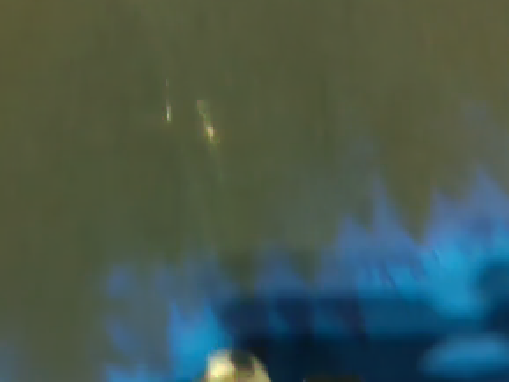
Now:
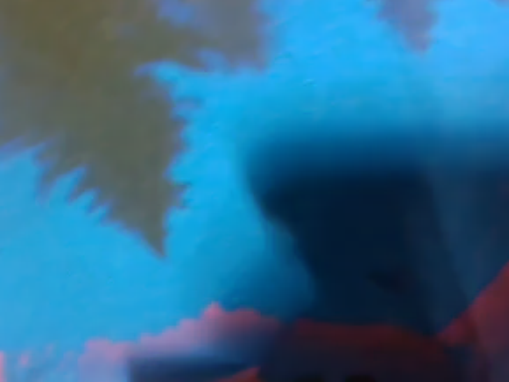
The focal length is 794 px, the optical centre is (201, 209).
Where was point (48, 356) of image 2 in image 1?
out of view
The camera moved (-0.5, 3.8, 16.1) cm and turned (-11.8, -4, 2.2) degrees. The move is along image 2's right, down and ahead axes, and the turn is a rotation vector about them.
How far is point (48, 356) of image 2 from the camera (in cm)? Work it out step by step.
Same point in image 1: out of view, so can't triangulate
Estimated depth: about 23.0 cm
